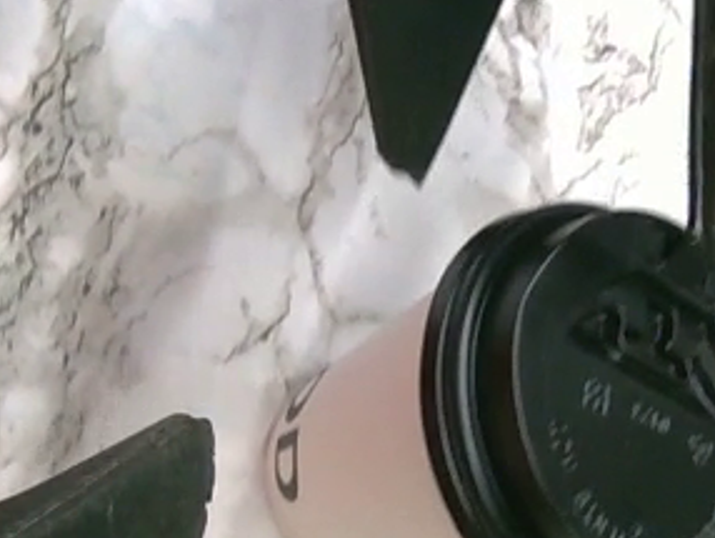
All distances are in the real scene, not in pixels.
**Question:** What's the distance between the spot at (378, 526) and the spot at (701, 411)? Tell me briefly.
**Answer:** Around 2.9 inches.

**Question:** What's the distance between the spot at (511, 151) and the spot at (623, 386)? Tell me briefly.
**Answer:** Around 7.1 inches.

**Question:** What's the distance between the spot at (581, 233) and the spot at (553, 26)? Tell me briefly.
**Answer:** Around 8.6 inches.

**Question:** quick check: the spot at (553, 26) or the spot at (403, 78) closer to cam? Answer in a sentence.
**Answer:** The closer one is the spot at (403, 78).

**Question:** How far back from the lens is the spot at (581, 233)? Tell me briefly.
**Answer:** 7.4 inches from the camera.

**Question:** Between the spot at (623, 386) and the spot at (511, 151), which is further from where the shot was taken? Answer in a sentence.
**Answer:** The spot at (511, 151) is further away.

